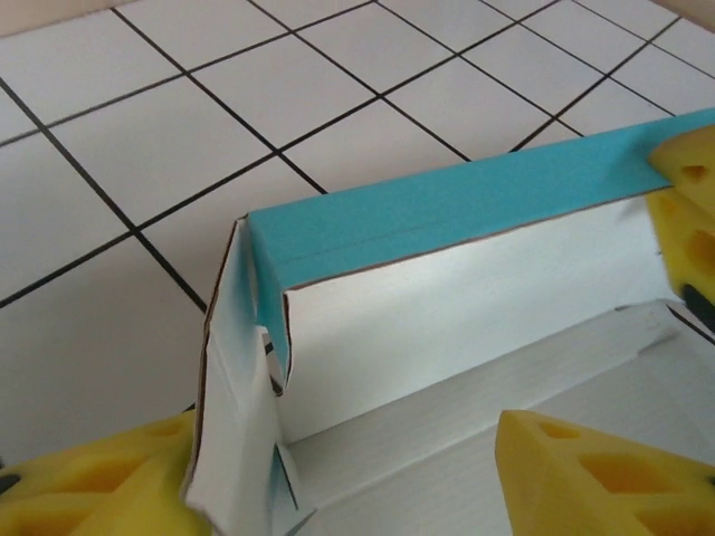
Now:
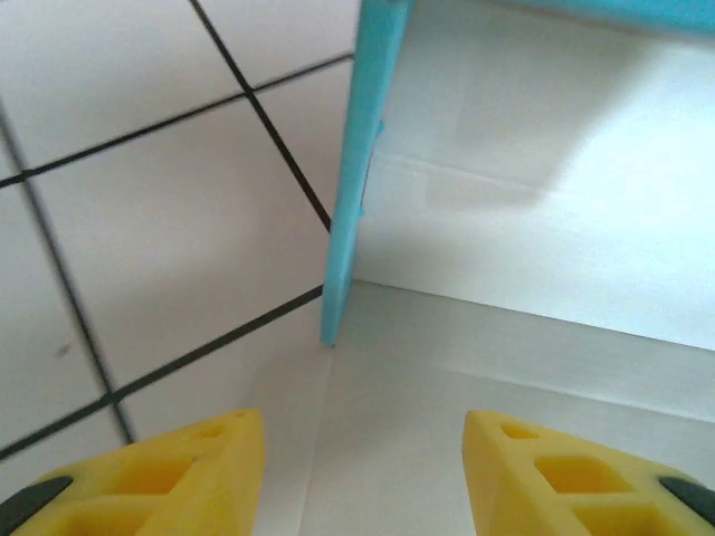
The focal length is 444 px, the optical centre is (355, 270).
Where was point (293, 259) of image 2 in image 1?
[195, 363]
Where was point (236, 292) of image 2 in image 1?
[147, 404]
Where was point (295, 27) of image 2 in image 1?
[168, 170]
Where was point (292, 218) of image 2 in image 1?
[188, 328]
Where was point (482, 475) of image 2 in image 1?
on the gripper
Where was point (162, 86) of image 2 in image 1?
[54, 240]
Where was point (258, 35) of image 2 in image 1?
[136, 182]
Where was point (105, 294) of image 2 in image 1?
[20, 436]
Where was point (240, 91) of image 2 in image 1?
[127, 230]
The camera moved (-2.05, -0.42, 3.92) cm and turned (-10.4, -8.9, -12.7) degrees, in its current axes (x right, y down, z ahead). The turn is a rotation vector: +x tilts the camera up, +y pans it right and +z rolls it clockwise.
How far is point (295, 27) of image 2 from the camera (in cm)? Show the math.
Match in image 1: (168, 170)
Lens distortion: small
Without the rotation = (168, 170) rotated by (10.4, 8.9, 12.7) degrees = (270, 56)
Disparity in y = 56 − 27 = 29 px
Pixels from centre = 56 − 270 = -214 px
Depth = (focal length × move down − pixels from centre × move ahead) / disparity = (444 × (-0.42) − (-214) × 3.92) / 29 = (-186.48 − (-838.88)) / 29 = 652.4 / 29 = 22.5 cm
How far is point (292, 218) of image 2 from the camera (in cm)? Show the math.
Match in image 1: (188, 328)
Lens distortion: small
Without the rotation = (188, 328) rotated by (10.4, 8.9, 12.7) degrees = (263, 218)
Disparity in x = 263 − 292 = -29 px
Pixels from centre = 263 − 355 = -92 px
Depth = (focal length × move right − pixels from centre × move ahead) / disparity = (444 × (-2.05) − (-92) × 3.92) / (-29) = (-910.2 − (-360.64)) / (-29) = -549.56 / (-29) = 19.0 cm
